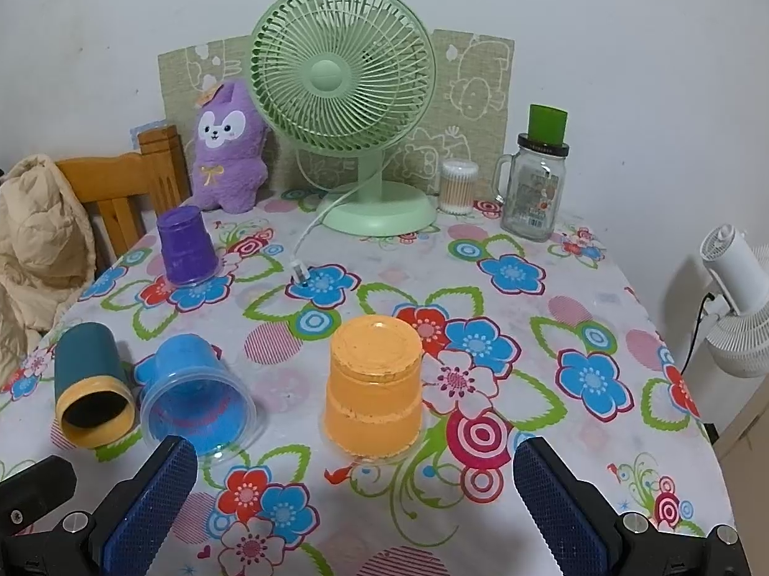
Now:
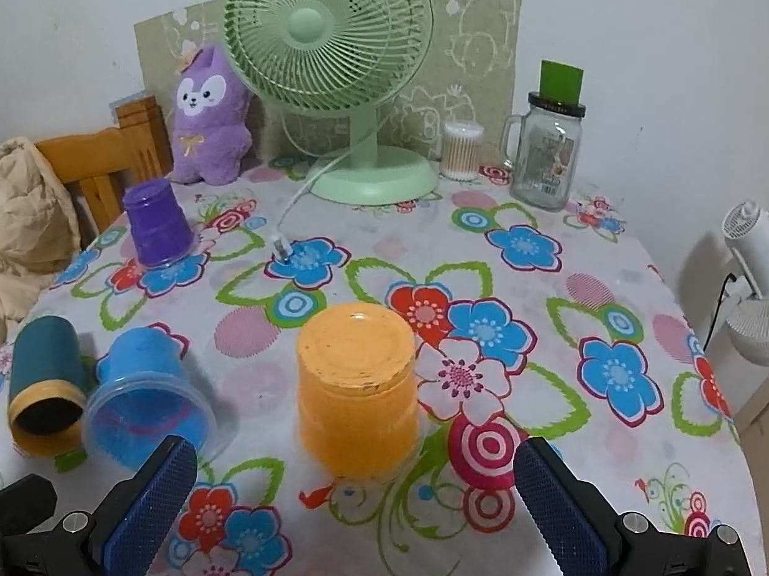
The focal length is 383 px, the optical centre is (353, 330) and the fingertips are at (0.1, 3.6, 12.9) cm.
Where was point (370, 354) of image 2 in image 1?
[387, 353]
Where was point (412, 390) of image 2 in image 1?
[418, 386]
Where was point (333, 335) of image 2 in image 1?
[357, 339]
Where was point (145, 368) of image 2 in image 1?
[196, 364]
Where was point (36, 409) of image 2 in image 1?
[84, 402]
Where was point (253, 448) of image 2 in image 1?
[282, 437]
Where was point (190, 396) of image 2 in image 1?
[238, 388]
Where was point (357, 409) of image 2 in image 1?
[377, 396]
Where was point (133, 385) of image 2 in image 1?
[187, 377]
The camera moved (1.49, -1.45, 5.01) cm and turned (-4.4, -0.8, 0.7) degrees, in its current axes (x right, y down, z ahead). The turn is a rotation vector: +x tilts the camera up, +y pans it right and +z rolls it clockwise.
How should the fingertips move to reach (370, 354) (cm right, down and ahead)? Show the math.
Same point in image 1: (387, 353)
Lens distortion: small
Corrected for the turn = (387, 353) rotated by (4.4, 0.8, -0.7) degrees = (392, 323)
Disparity in y = 323 - 354 = -31 px
Pixels from centre = 323 - 330 = -7 px
Depth = (focal length * move down - pixels from centre * move ahead) / disparity = (383 * (-1.45) - (-7) * 5.01) / (-31) = (-555.35 - (-35.07)) / (-31) = -520.28 / (-31) = 16.8 cm
Right of the camera = (x - centre x) * depth / focal length = (370 - 353) * 16.8 / 383 = 0.7 cm
Down from the camera = (y - centre y) * depth / focal length = (354 - 330) * 16.8 / 383 = 1.1 cm
From the fingertips = (right, down, depth) - fingertips = (0.7, 1.1, 16.8) - (0.1, 3.6, 12.9) = (0.6, -2.5, 3.9) cm
Between the fingers? no
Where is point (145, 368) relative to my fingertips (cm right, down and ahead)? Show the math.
Same point in image 1: (196, 364)
Lens distortion: too large to triangulate
Depth ≈ 18.1 cm
Right of the camera ≈ -11.0 cm
Down from the camera ≈ 2.0 cm
From the fingertips = (right, down, depth) - fingertips = (-11.0, 2.0, 18.1) - (0.1, 3.6, 12.9) = (-11.1, -1.6, 5.2) cm
Between the fingers? no
